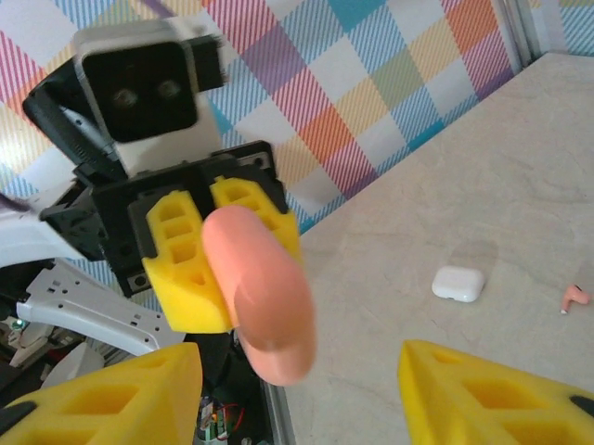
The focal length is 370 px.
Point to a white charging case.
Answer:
(458, 283)

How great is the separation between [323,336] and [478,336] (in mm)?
214

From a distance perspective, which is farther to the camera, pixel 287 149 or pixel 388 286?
pixel 287 149

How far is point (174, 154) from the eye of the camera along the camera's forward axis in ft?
0.594

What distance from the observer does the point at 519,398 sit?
6.7 centimetres

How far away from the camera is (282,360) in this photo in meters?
0.100

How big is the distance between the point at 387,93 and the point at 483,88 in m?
0.219

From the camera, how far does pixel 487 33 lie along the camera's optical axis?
708 millimetres

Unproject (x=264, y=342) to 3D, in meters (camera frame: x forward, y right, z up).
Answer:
(0.097, -0.008, -0.032)

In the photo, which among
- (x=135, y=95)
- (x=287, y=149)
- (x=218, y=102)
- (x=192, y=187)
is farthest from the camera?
(x=287, y=149)

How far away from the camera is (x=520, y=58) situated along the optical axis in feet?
2.427

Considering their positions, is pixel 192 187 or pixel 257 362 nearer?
pixel 257 362

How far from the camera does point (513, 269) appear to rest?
438mm

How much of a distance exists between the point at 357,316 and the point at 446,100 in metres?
0.505

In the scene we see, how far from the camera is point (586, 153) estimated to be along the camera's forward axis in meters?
0.485

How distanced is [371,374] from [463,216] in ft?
0.871

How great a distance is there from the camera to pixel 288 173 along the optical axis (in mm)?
750

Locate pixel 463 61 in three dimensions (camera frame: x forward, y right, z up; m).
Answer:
(0.724, 0.342, 0.325)
